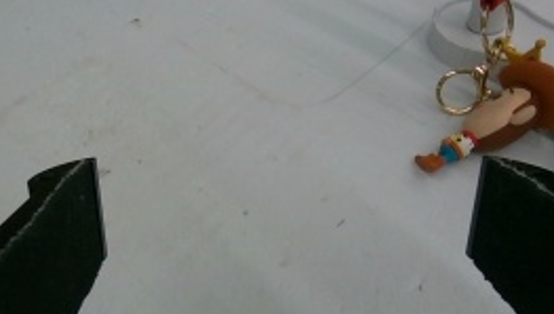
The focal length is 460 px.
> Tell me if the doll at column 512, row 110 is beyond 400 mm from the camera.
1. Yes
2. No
2
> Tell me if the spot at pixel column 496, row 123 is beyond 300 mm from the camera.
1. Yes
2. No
2
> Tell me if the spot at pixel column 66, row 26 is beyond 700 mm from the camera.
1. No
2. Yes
1
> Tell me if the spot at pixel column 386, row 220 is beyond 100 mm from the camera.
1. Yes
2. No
1
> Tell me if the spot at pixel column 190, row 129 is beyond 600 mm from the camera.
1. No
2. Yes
1
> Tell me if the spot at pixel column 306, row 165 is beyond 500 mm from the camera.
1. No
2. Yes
1
